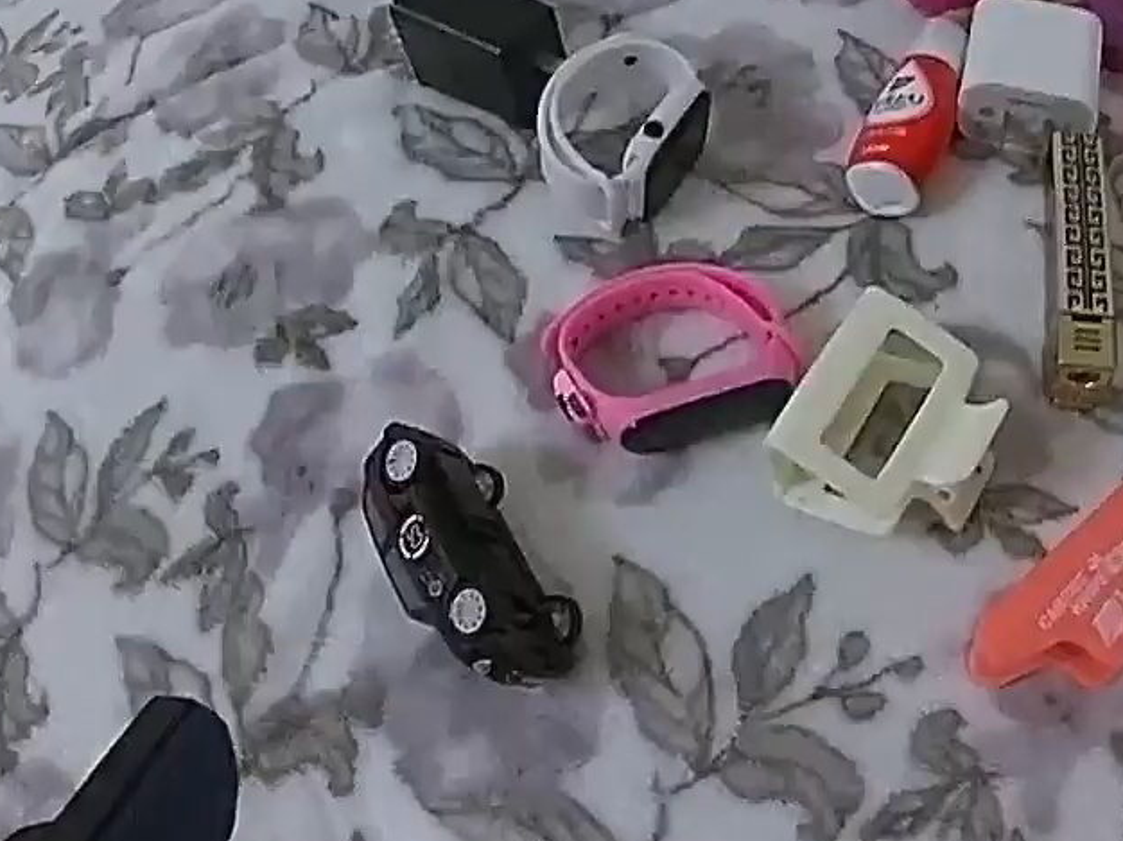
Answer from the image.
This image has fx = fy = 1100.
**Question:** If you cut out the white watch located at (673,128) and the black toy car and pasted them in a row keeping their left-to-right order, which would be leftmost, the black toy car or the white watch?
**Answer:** the black toy car

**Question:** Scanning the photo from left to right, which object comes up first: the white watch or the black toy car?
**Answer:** the black toy car

